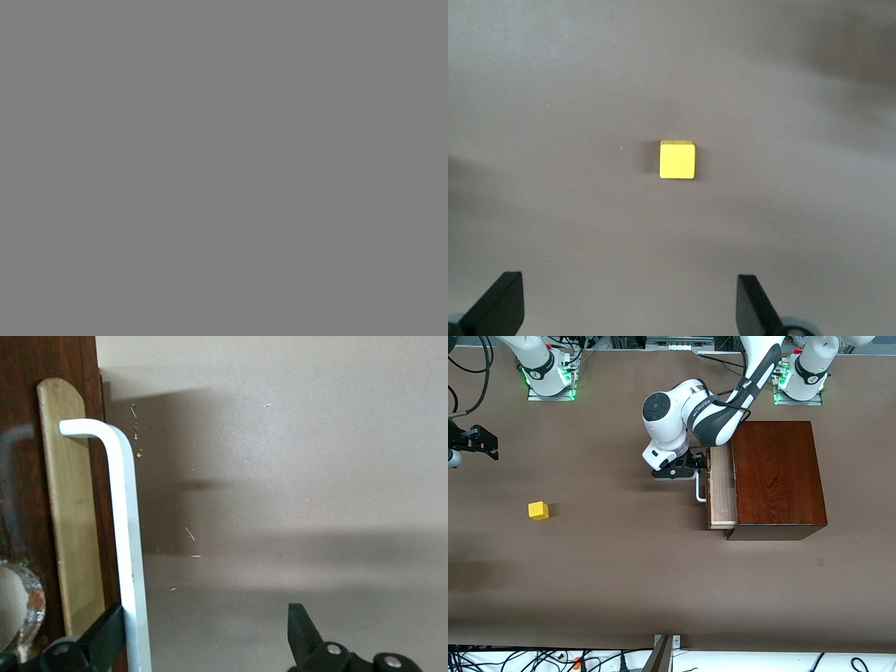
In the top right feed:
dist the block at 678,159 to the spot at 849,206 ... 29.1 cm
the block at 678,159 distance from viewpoint ... 52.0 cm
the spot at 849,206 distance from viewpoint ... 59.1 cm
